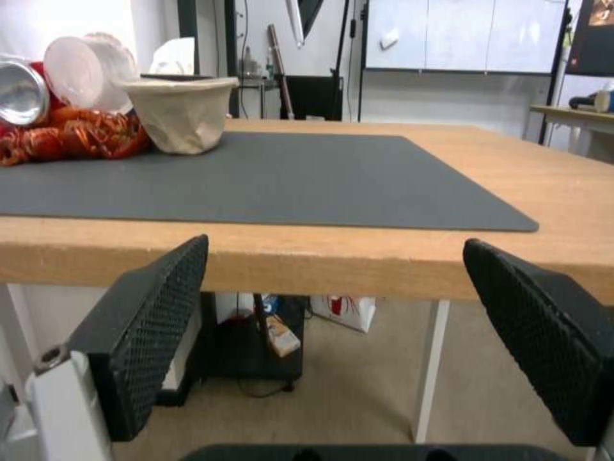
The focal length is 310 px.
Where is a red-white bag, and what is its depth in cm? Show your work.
Pixel: (350, 311)
Edges: (313, 311), (372, 315)
Apparent span = √((372 - 313)² + (315 - 311)²) = 59 px
True span ≈ 28.6 cm
Depth = focal length · true span / apparent span = 310 · 28.6 / 59 = 150.3 cm
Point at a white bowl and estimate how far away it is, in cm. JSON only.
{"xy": [182, 114], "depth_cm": 36.4}
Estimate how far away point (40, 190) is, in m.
0.274
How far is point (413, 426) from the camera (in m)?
0.999
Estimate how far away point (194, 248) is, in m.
0.108
